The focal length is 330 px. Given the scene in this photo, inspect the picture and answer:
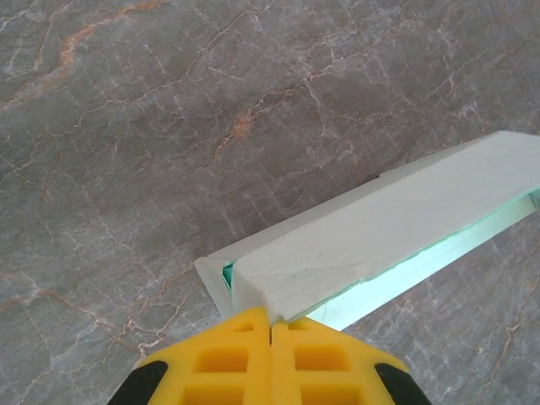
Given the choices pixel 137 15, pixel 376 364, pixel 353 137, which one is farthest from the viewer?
pixel 353 137

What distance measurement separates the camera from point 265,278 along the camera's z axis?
9.7cm

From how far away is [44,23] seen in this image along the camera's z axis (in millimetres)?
197

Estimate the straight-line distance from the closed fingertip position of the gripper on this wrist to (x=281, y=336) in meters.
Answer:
0.02

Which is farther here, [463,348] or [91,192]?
[463,348]

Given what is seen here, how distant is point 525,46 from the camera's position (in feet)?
1.06

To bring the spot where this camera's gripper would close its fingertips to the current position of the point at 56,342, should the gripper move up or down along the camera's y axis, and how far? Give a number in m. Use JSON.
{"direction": "down", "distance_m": 0.042}

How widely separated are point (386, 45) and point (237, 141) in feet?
0.51

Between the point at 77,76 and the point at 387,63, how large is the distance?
0.751ft

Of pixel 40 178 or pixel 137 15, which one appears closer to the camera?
pixel 40 178

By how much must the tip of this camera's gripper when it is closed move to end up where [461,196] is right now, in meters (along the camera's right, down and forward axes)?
(0.071, -0.037, 0.028)

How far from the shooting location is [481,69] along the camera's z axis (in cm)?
30.2

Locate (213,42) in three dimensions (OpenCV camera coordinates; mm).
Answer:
(-36, -111, 228)

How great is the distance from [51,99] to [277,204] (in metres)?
0.15

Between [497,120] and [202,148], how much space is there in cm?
26.9

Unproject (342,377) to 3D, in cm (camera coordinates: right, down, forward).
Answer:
(1.4, 3.1, 5.9)

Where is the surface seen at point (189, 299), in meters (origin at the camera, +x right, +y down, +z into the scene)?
(-0.047, 0.060, 0.205)

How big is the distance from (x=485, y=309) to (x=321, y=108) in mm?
213

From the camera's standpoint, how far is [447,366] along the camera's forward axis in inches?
10.06

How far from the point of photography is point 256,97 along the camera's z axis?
233mm

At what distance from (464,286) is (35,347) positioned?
0.30 metres

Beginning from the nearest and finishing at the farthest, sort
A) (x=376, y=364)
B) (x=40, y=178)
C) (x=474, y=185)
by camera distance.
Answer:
(x=376, y=364) < (x=474, y=185) < (x=40, y=178)

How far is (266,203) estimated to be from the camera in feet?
0.74

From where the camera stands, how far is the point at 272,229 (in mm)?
220

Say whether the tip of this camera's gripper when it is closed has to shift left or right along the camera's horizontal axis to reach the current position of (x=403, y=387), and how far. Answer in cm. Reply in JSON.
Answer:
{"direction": "right", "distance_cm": 2.2}

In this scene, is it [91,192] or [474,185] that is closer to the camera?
[474,185]

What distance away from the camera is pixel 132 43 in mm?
211
